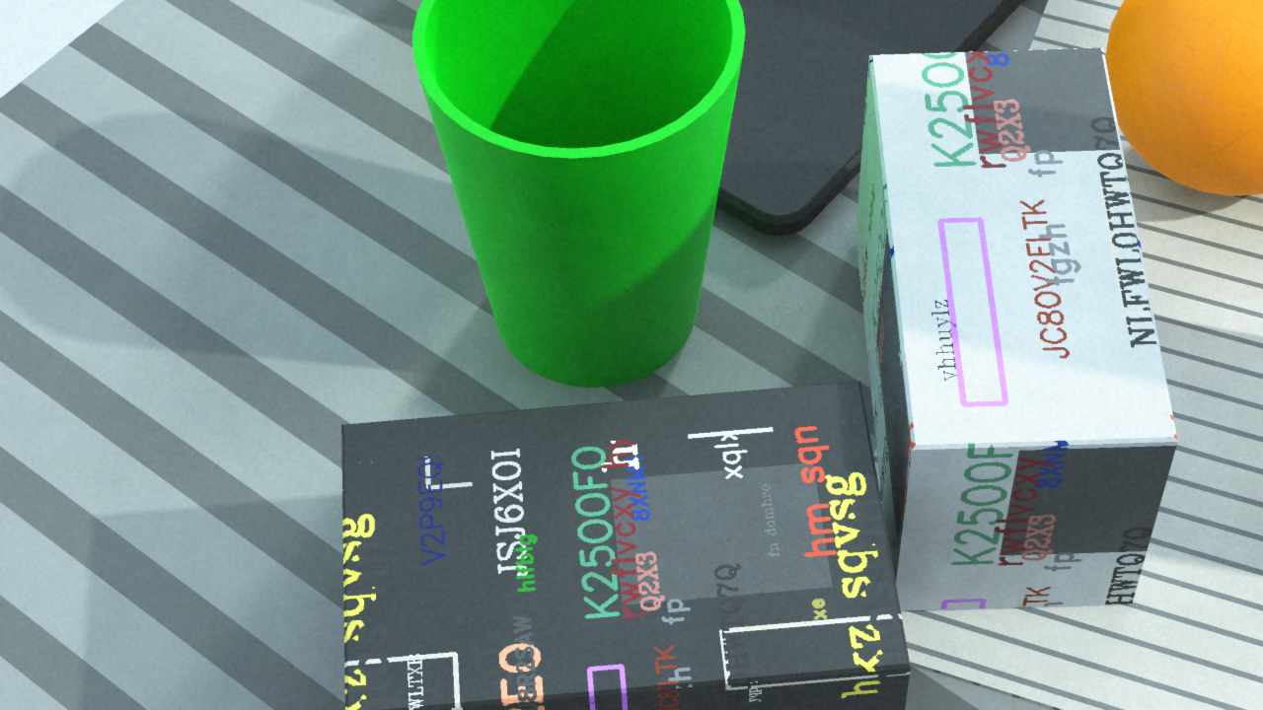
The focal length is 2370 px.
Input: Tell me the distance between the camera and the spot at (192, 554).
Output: 61.7 cm
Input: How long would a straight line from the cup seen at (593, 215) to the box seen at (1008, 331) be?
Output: 10.3 cm
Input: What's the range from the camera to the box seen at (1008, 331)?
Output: 55.9 cm
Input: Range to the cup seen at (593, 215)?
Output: 57.2 cm
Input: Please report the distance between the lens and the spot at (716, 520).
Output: 54.6 cm
